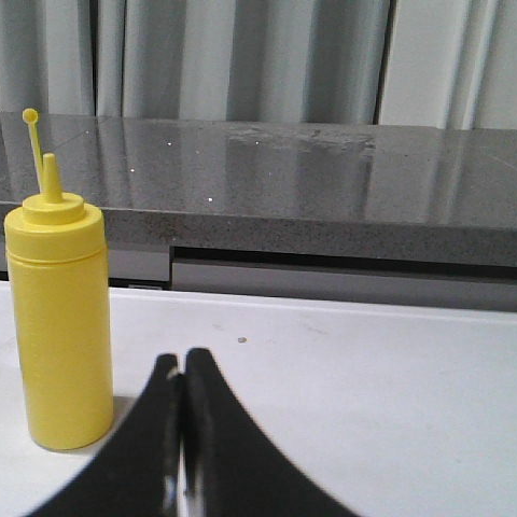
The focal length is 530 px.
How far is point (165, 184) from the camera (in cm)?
64.1
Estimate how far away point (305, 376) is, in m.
0.446
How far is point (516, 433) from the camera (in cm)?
38.5
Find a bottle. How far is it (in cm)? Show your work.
Location: (58, 324)
Endpoints: (46, 153), (77, 448)
Apparent size = √((77 − 46)² + (448 − 153)²) = 297 px
Physical size ≈ 19.6 cm
Distance from the camera = focal length × physical size / apparent size = 530 × 19.6 / 297 = 35.0 cm
